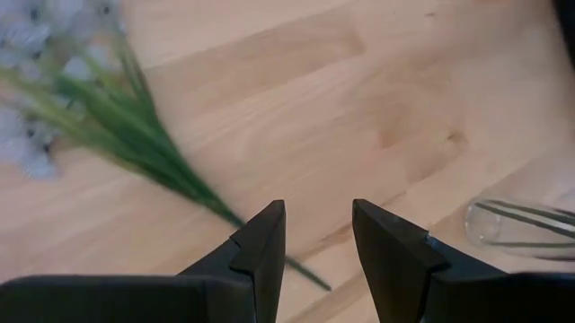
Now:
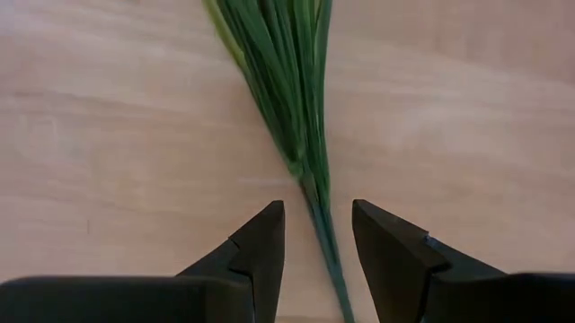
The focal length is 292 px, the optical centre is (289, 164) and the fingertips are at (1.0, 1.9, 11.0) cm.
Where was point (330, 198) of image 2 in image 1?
[227, 203]
